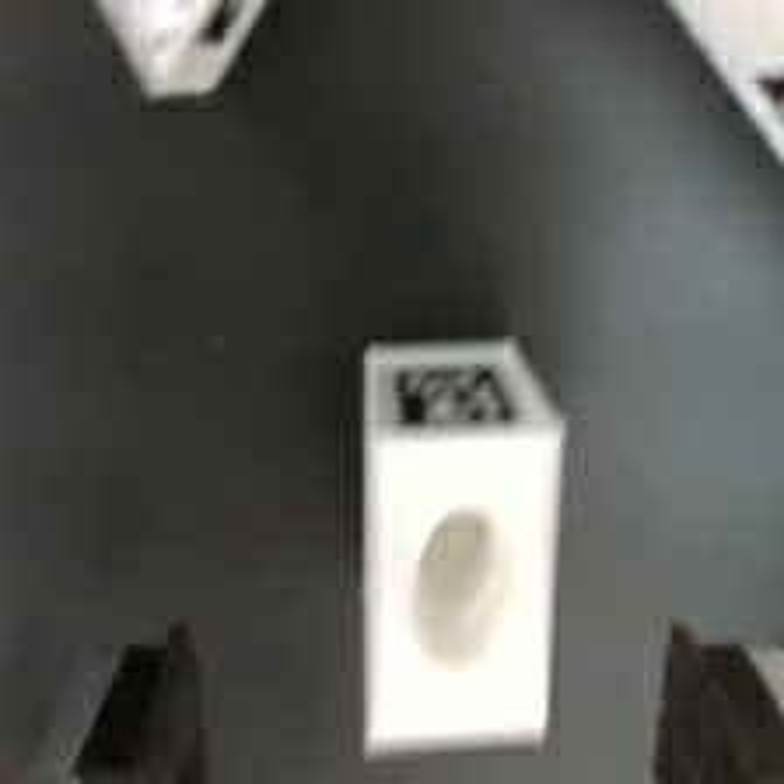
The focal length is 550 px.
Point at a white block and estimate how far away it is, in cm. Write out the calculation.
Pixel: (463, 446)
Endpoints: (365, 547), (554, 547)
Apparent size = 554 - 365 = 189 px
Real size ≈ 3.1 cm
Depth = focal length · real size / apparent size = 550 · 3.1 / 189 = 9.0 cm
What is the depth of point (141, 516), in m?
0.116
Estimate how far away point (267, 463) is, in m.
0.117
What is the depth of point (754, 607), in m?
0.132
